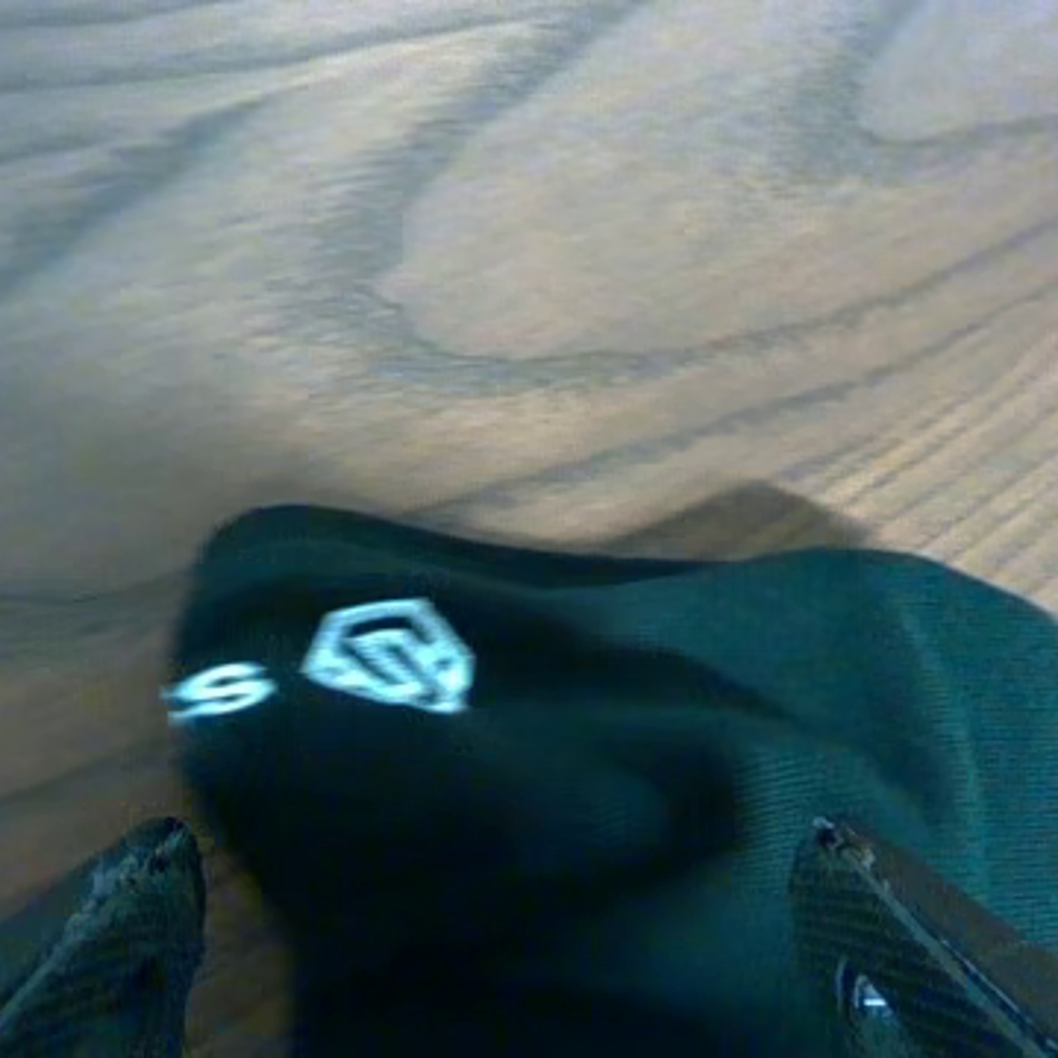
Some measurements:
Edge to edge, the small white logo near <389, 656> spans 12mm.
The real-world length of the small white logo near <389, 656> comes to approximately 19mm.
